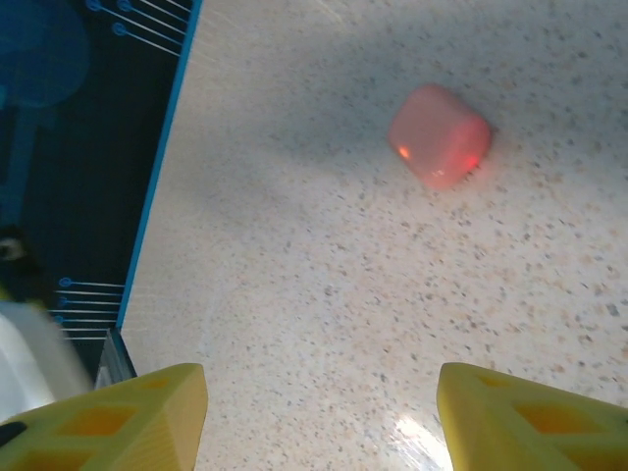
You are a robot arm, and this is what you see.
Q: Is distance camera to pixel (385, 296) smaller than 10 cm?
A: No
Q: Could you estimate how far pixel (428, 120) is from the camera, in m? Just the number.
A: 0.205
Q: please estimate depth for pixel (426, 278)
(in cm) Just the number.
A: 21.7
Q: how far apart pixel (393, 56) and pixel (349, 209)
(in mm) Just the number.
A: 108
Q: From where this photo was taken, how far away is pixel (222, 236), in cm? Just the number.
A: 41.7
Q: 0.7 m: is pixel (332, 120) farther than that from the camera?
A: No
